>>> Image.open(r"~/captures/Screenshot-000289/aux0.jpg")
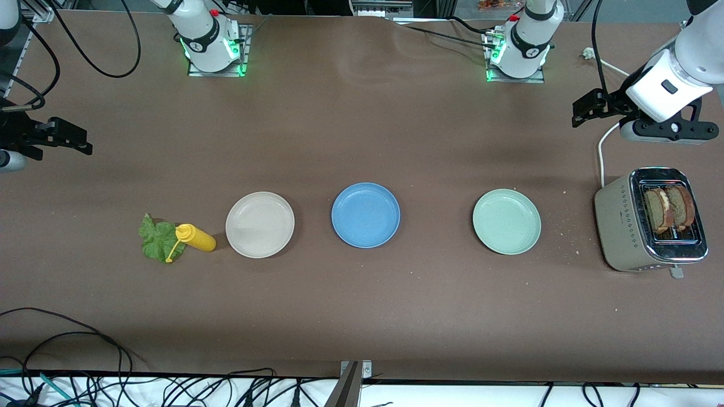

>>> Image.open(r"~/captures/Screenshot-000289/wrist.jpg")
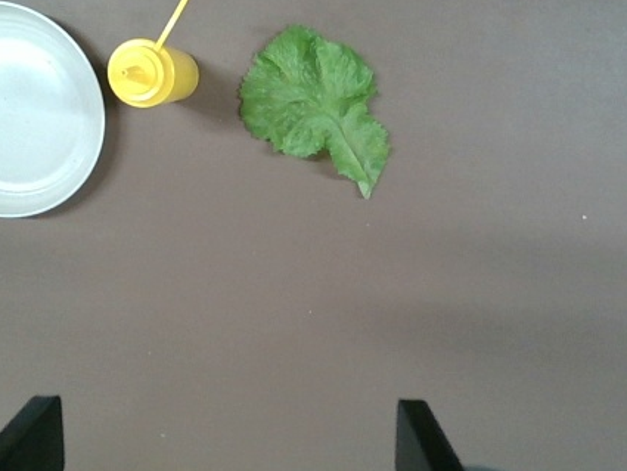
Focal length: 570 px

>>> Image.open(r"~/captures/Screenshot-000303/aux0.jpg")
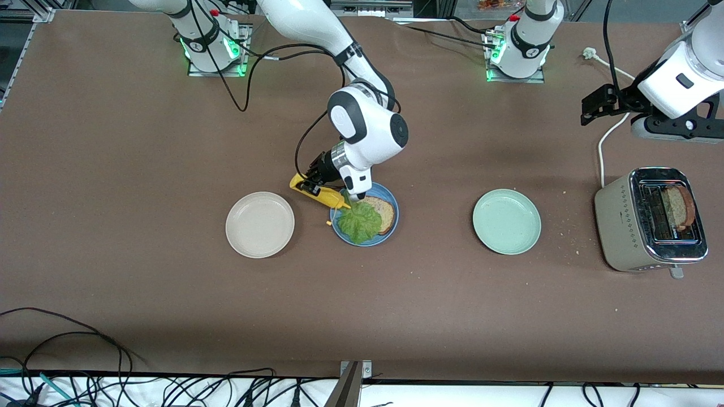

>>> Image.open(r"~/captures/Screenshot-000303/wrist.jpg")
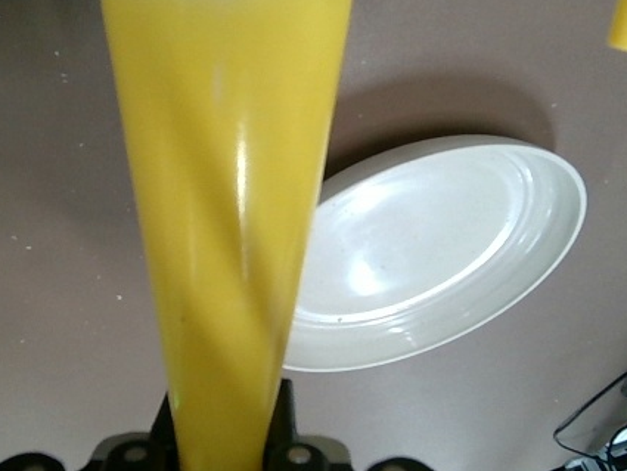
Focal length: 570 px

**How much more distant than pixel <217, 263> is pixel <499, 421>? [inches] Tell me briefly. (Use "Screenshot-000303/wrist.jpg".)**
About 24.1 in.

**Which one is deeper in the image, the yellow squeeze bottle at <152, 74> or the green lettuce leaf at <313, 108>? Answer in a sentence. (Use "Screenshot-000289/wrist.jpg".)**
The more distant is the green lettuce leaf.

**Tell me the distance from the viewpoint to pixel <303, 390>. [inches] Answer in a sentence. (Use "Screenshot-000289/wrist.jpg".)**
It's about 24.0 in away.

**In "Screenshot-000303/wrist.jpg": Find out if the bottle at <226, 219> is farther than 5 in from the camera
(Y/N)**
N

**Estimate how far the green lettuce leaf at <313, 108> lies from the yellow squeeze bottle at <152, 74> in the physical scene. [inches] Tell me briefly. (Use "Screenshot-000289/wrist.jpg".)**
Just about 7.1 in.

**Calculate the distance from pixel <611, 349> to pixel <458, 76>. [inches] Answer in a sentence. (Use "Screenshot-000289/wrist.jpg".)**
I'd say 12.7 in.

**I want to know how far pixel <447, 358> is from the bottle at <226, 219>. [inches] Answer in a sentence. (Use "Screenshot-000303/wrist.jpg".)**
That's roughly 17.1 in.

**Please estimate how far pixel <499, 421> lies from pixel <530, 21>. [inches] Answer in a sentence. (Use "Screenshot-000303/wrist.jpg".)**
It comes to 23.0 in.

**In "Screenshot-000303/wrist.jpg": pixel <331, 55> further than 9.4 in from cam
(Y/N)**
N

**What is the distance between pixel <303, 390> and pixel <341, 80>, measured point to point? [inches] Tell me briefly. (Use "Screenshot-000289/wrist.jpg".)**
Around 12.6 in, point to point.

